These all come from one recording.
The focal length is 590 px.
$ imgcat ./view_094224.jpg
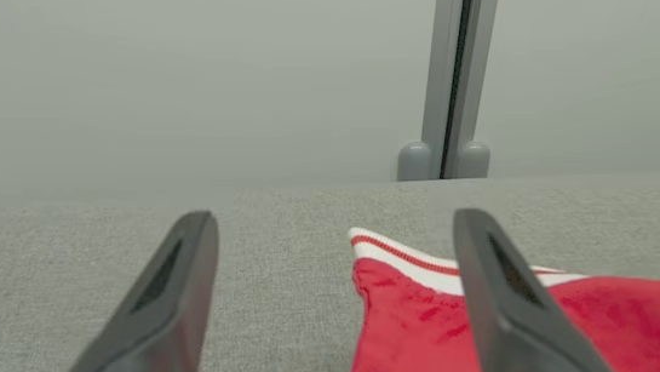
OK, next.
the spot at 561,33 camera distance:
0.660 metres.
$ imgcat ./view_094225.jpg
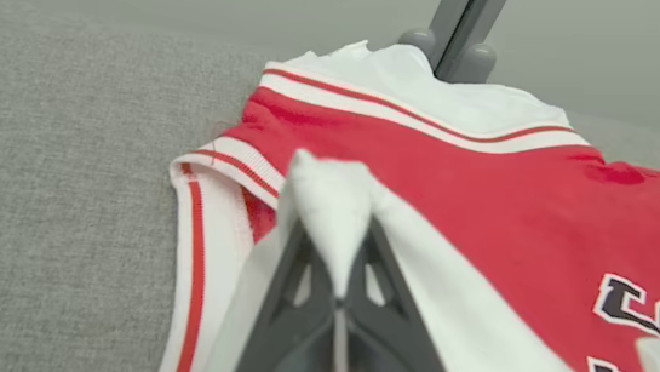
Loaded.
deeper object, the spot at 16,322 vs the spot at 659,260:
The spot at 659,260.
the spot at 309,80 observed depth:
0.258 metres.
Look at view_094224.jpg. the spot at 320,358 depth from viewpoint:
0.239 metres.
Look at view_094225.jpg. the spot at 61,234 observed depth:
0.179 metres.
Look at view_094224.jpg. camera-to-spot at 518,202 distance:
0.362 metres.
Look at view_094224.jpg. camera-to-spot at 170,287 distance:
0.085 metres.
